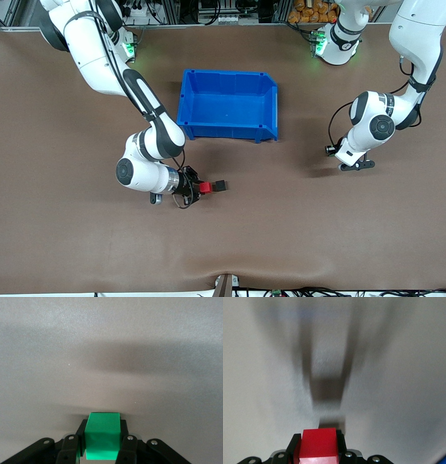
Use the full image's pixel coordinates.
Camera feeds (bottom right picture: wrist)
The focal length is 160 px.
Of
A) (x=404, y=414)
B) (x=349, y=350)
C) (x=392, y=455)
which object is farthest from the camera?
(x=392, y=455)

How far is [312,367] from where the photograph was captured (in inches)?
6.88

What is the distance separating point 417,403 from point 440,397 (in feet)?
0.098

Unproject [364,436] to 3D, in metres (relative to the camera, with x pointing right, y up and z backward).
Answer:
(0.047, -0.089, -0.246)

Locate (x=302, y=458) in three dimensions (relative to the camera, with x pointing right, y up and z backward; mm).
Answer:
(-28, -67, -129)

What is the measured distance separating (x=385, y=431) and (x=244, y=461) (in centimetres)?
20.1

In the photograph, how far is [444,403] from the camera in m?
0.214

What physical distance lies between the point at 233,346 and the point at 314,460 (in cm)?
13.8

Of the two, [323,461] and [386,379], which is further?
[386,379]

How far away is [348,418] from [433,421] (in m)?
0.129

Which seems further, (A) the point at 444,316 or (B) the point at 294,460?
(A) the point at 444,316

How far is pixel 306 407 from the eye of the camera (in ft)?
0.683

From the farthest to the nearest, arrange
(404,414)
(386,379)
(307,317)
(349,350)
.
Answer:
(404,414)
(386,379)
(349,350)
(307,317)

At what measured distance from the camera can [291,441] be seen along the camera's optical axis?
140 mm

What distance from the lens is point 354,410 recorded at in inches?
8.46

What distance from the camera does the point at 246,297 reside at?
134mm

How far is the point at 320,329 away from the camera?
152 mm

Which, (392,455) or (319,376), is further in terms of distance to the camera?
(392,455)

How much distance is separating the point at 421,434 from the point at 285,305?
0.863ft

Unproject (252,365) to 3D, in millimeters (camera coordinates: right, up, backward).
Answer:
(-92, 17, -170)

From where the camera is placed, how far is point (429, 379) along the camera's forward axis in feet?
0.626

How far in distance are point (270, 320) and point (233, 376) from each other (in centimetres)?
8.4

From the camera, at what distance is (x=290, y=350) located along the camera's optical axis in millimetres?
163
